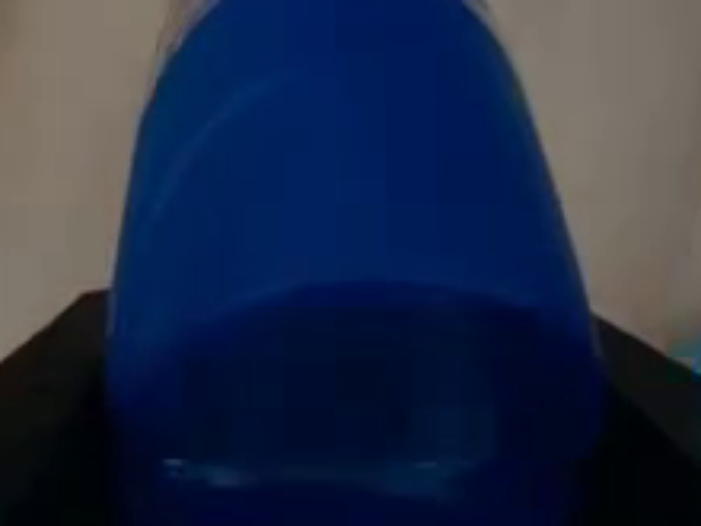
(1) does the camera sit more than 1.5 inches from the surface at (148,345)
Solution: Yes.
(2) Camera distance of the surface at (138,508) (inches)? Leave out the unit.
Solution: 3.2
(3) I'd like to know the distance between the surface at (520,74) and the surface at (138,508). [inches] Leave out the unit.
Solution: 9.6
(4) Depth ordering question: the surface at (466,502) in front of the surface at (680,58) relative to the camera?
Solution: Yes.
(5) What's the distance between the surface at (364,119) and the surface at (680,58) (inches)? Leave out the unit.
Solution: 9.9
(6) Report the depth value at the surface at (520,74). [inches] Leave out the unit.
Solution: 12.0
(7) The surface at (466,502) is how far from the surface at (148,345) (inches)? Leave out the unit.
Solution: 1.1
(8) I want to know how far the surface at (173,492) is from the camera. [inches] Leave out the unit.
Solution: 3.2
